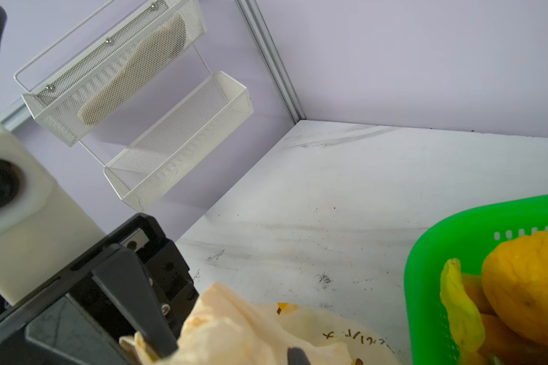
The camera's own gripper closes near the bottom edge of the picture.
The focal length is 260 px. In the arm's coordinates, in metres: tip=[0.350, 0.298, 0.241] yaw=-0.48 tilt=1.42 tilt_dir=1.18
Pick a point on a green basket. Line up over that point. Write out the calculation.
Green basket: at (521, 215)
Going straight down, the gripper lands: below the image
Offset right in the image ≈ 0.168 m
Offset up in the image ≈ 0.110 m
Image right, in the arm's axes = (cos(yaw), sin(yaw)) = (cos(-0.48), sin(-0.48)) = (0.887, -0.462)
Image up, in the arm's axes = (-sin(yaw), cos(yaw)) = (0.462, 0.887)
Move = offset right × image right + offset up × image up = 0.168 × (0.887, -0.462) + 0.110 × (0.462, 0.887) = (0.200, 0.020) m
New position = tip + move = (0.350, 0.298) + (0.200, 0.020) = (0.550, 0.318) m
Length of the move = √(0.200² + 0.020²) = 0.201 m
Lined up to begin with (within 0.02 m)? 0.201 ≥ 0.02, so no
